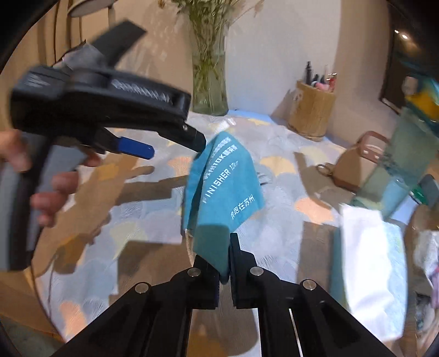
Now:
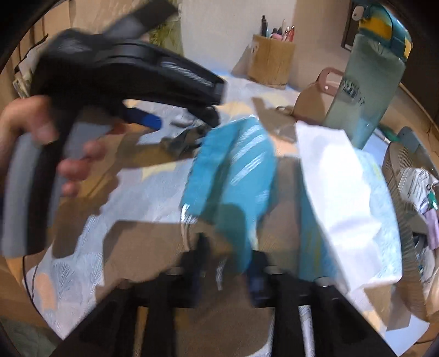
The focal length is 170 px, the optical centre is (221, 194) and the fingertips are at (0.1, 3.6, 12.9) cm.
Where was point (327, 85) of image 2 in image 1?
[367, 149]
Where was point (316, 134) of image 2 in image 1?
[358, 215]
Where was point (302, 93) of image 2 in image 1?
[343, 155]
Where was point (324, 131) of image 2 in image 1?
[365, 213]
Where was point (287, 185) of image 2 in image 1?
[322, 254]
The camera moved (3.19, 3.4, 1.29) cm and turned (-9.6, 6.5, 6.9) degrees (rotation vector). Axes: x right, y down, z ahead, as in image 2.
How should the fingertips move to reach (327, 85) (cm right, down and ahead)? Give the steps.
Match in image 1: (367, 149)
Lens distortion: too large to triangulate
Estimated depth ≈ 16.5 cm
Right of the camera ≈ 14.9 cm
Down from the camera ≈ -15.2 cm
From the fingertips = (right, down, depth) - fingertips = (14.9, -15.2, 16.5) - (0.1, 3.6, 12.9) = (14.8, -18.8, 3.6) cm
Between the fingers? no
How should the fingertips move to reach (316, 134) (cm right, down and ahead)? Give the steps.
Match in image 1: (358, 215)
Lens distortion: too large to triangulate
Estimated depth ≈ 11.3 cm
Right of the camera ≈ 7.5 cm
Down from the camera ≈ -4.8 cm
From the fingertips = (right, down, depth) - fingertips = (7.5, -4.8, 11.3) - (0.1, 3.6, 12.9) = (7.4, -8.4, -1.6) cm
Between the fingers? no
